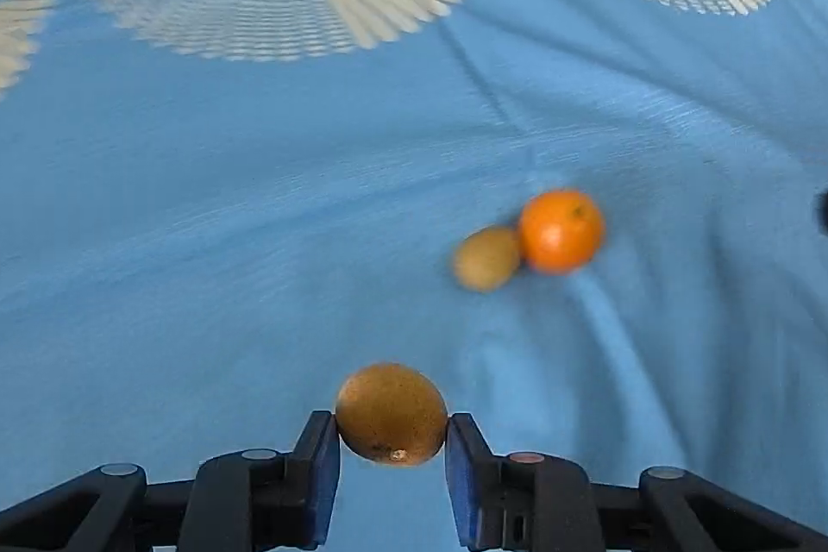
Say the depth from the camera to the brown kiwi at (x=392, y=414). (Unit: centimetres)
roughly 12.8 cm
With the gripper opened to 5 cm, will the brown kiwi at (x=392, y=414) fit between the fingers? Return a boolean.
true
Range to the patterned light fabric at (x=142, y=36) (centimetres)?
roughly 34.2 cm
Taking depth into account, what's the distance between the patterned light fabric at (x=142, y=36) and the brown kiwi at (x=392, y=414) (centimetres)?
roughly 31.1 cm
